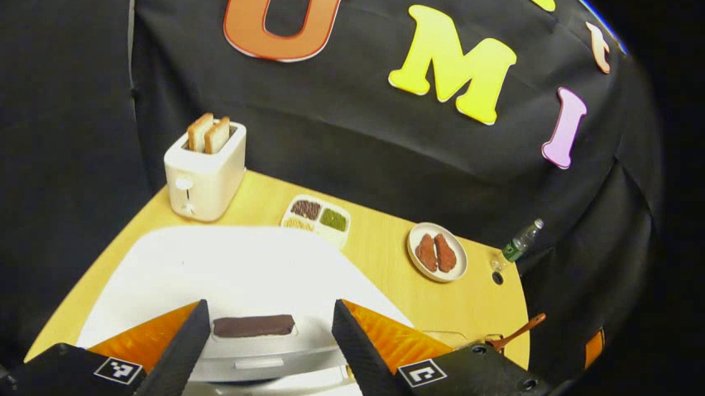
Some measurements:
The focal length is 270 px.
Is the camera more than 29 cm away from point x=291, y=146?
Yes
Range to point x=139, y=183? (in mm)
690 mm
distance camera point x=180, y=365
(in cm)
7.3 cm
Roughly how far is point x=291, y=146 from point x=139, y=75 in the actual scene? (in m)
0.518 m
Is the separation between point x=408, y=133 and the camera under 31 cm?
No
